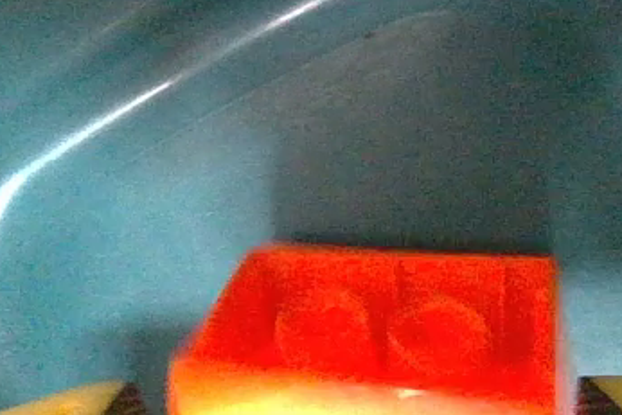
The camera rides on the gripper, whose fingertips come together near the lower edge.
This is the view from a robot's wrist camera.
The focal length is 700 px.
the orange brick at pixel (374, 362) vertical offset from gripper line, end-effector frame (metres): up 0.007
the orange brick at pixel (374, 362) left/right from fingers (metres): right 0.002
